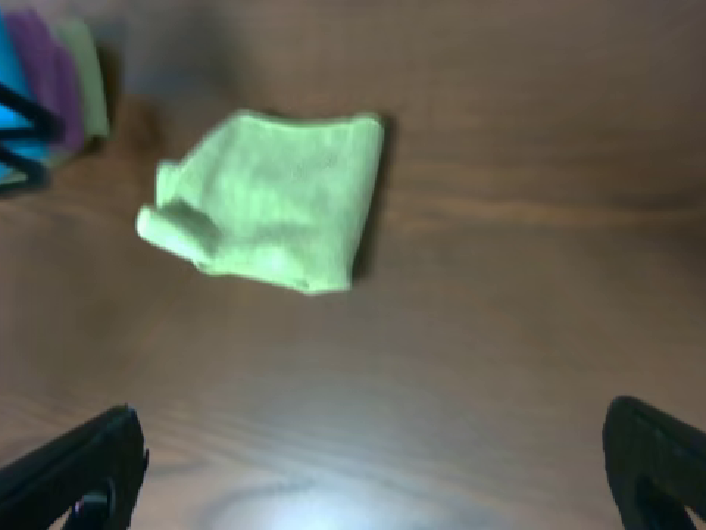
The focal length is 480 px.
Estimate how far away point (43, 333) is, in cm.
41.8
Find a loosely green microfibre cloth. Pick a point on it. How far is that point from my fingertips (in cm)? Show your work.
Where the fingertips would meet: at (360, 438), depth ≈ 9.5 cm
Loosely green microfibre cloth: at (256, 214), depth ≈ 34.3 cm
Ahead = object depth − fingertip depth = 34.3 − 9.5 = 24.8 cm
Right of the fingertips ≈ -7.5 cm
Down from the fingertips ≈ -7.0 cm
Distance = √(ahead² + right² + down²) = √(24.8² + (-7.5)² + (-7.0)²) = 26.8 cm
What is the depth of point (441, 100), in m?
0.36
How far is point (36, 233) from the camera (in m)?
0.45
